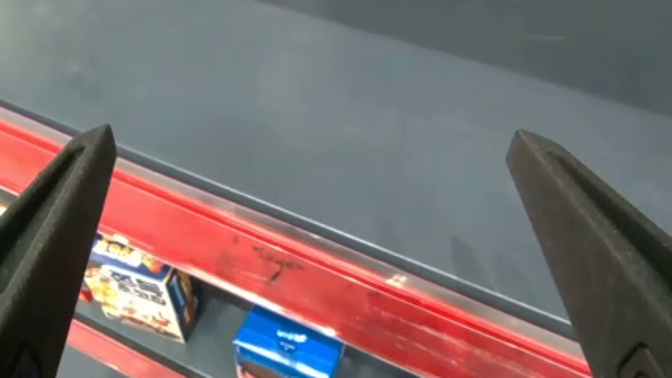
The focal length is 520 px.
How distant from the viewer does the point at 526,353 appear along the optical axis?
21.2cm

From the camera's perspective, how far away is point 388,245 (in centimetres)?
22.7

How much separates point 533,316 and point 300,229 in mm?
99

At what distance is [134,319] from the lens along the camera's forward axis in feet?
1.715

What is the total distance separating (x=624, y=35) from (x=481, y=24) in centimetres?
8.8

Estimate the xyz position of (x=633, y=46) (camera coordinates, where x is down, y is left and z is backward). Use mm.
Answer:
(-87, -179, -328)

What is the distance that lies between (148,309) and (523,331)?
0.386 meters

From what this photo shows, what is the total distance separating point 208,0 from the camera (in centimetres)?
31.2

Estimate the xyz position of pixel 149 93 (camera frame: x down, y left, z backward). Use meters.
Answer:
(-0.051, 0.099, -0.263)

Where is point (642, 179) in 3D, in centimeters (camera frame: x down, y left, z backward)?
(-0.5, -14.6, -26.4)

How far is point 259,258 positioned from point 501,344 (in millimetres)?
106

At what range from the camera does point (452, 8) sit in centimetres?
33.2

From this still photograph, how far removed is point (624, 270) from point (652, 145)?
0.225 metres

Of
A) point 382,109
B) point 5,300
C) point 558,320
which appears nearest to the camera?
point 5,300

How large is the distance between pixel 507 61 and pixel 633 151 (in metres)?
0.081

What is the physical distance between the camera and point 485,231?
236mm

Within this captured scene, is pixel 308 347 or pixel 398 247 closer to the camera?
pixel 398 247

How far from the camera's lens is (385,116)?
271mm

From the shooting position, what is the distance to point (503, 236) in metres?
0.235

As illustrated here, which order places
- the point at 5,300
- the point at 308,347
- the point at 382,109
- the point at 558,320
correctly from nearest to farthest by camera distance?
the point at 5,300
the point at 558,320
the point at 382,109
the point at 308,347

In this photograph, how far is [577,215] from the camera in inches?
4.01

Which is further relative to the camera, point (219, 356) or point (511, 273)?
point (219, 356)

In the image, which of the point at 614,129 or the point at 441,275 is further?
the point at 614,129
